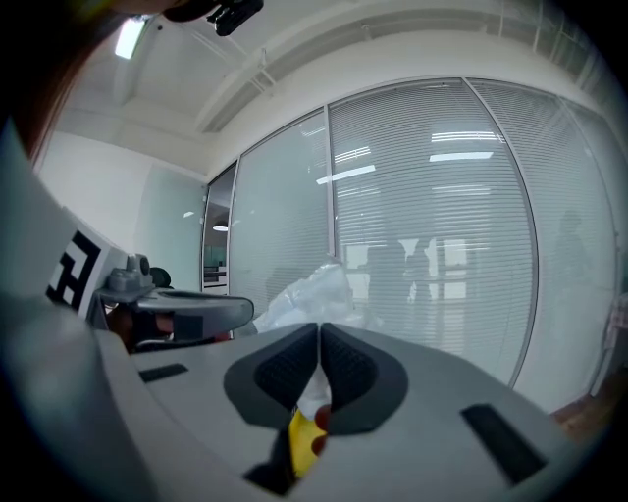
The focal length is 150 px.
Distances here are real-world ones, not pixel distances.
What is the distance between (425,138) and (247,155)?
147.0 centimetres

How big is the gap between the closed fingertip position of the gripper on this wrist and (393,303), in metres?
0.640

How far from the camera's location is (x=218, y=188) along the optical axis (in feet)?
5.639

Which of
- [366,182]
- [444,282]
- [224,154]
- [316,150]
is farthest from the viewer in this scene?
[224,154]

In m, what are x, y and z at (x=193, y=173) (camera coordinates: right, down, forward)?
(-1.656, -1.027, 1.523)

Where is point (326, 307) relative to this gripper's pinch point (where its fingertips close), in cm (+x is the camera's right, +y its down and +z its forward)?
(1.5, -0.4, 1.3)

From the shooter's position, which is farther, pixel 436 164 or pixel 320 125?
pixel 320 125

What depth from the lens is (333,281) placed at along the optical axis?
12.7 cm

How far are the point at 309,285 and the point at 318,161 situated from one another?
3.101 feet

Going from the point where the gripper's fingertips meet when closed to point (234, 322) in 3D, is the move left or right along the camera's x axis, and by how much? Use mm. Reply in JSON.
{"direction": "left", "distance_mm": 61}

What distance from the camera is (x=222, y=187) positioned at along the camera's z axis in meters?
1.702

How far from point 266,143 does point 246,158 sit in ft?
0.888

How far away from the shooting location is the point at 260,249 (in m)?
1.035

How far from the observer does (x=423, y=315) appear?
529 mm

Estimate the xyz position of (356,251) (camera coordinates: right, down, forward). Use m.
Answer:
(0.197, 0.012, 0.710)

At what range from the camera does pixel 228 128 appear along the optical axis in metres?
1.663

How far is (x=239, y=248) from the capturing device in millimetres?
1155

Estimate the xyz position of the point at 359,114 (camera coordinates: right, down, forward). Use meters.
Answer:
(0.277, -0.870, 0.735)

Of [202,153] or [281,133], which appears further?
[202,153]

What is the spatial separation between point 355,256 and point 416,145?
2.151 ft

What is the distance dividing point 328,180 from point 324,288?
81.8 centimetres

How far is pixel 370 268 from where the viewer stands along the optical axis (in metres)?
0.670

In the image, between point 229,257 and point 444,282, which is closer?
point 444,282

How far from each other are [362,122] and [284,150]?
61.2 centimetres

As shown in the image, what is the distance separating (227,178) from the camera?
159.0 cm

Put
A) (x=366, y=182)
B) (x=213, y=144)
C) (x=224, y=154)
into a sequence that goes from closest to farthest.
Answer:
(x=366, y=182) < (x=224, y=154) < (x=213, y=144)

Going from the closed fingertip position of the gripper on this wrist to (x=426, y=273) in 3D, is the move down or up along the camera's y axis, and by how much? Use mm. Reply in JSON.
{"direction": "down", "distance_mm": 50}
